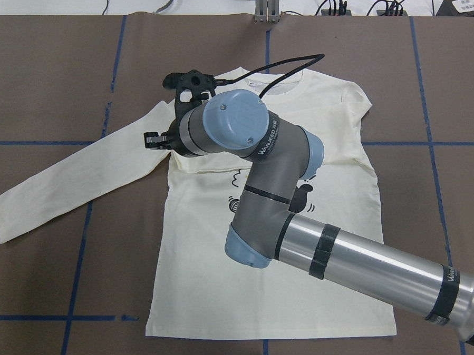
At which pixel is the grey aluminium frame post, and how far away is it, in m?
(267, 10), 0.989 m
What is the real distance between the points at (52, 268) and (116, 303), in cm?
16.4
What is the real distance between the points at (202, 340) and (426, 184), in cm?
60.3
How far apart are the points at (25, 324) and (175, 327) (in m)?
0.30
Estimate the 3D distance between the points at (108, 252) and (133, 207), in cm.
10.9
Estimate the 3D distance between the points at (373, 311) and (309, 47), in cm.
69.2
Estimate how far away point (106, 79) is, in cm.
96.0
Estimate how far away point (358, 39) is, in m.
1.02
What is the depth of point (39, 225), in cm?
81.7
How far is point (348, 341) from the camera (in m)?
0.74
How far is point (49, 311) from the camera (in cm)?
75.9
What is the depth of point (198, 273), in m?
0.79
